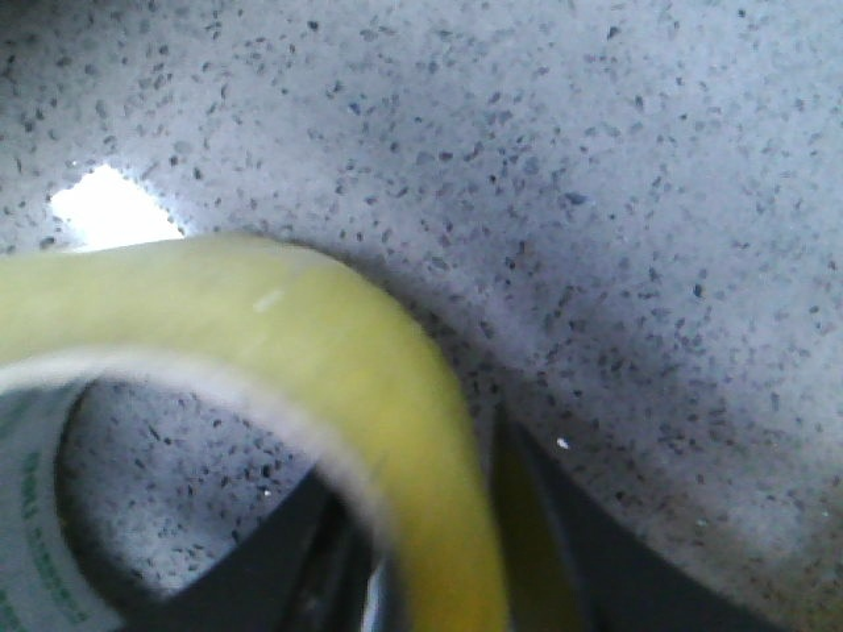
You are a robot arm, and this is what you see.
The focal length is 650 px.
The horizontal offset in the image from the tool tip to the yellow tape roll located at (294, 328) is 1.8 cm to the left.
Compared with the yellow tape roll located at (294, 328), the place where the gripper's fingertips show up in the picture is lower.
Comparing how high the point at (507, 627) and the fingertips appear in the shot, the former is lower.
